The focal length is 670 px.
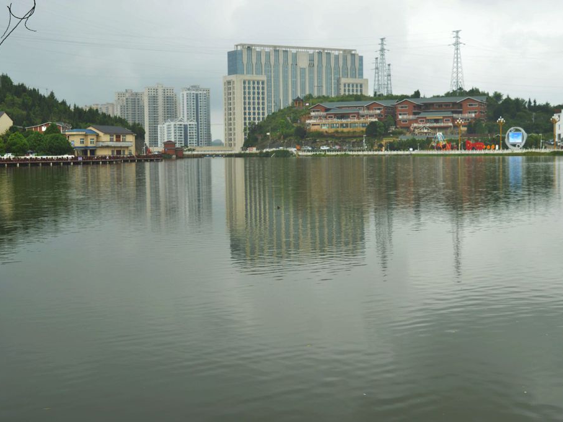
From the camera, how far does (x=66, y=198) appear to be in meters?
39.0

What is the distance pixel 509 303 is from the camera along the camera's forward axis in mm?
12736

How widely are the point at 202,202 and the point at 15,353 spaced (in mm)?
25468

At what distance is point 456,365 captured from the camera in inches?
369

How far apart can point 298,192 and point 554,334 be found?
29983 millimetres

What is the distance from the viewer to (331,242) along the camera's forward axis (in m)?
20.4

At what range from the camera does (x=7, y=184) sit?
2089 inches

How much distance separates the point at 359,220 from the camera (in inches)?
1017

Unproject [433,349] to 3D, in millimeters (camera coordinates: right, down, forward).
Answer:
(2273, 2083, 10065)

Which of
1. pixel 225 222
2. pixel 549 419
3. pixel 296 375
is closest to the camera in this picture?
pixel 549 419

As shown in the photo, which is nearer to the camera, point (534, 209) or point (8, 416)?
point (8, 416)

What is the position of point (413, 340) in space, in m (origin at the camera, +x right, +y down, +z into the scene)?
(2.06, 2.03, 10.50)

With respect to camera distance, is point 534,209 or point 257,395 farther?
point 534,209

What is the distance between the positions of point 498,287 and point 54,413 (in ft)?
31.3

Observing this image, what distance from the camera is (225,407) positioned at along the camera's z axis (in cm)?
816

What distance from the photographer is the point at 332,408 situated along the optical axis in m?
8.07

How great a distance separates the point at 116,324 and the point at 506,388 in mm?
6645

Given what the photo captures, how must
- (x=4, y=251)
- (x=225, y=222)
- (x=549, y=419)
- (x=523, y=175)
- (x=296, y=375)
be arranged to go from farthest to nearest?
1. (x=523, y=175)
2. (x=225, y=222)
3. (x=4, y=251)
4. (x=296, y=375)
5. (x=549, y=419)

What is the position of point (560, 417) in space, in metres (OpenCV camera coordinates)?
(3.19, 2.37, 7.70)

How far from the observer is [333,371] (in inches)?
362

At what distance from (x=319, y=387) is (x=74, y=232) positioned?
57.4 feet

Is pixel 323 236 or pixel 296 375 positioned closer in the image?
pixel 296 375

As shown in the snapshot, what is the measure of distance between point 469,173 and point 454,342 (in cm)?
5288
